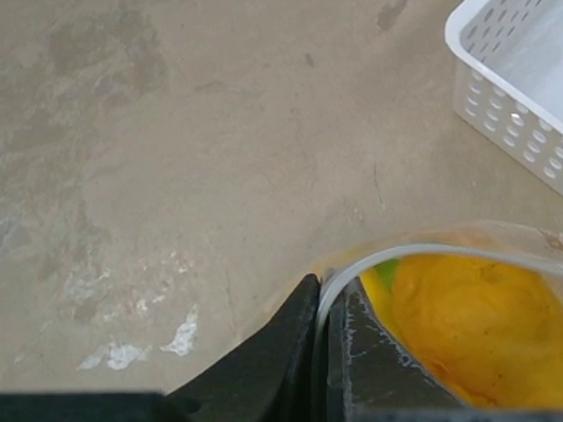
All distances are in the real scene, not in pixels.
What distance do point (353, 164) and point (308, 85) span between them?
2.53 inches

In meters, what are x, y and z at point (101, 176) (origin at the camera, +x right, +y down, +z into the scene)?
(-0.113, -0.023, 0.412)

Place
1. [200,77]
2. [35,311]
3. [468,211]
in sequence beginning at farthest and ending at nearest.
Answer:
[200,77]
[35,311]
[468,211]

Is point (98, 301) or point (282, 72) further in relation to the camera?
point (282, 72)

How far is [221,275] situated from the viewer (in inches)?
14.92

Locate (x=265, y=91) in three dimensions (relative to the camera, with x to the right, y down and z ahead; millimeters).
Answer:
(-9, -79, 411)

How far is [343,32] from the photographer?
16.35 inches

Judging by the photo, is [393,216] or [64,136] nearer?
[393,216]

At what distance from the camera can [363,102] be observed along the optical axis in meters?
0.397

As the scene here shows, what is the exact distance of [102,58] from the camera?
1.440 feet

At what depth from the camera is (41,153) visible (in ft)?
1.392

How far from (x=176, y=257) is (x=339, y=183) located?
0.108 metres

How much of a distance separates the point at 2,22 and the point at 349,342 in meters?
0.447

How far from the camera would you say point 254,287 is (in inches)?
14.71

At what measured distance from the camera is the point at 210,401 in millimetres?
76

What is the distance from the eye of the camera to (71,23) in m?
0.452

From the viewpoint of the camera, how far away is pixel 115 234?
0.398m

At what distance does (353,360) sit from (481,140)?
12.41 inches

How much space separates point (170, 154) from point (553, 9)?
0.894 feet

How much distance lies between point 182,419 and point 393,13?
1.351 ft

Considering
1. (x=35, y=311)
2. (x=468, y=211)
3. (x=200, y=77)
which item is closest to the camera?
(x=468, y=211)

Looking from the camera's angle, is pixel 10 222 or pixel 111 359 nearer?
pixel 111 359

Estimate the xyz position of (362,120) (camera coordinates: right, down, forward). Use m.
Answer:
(0.053, -0.058, 0.394)
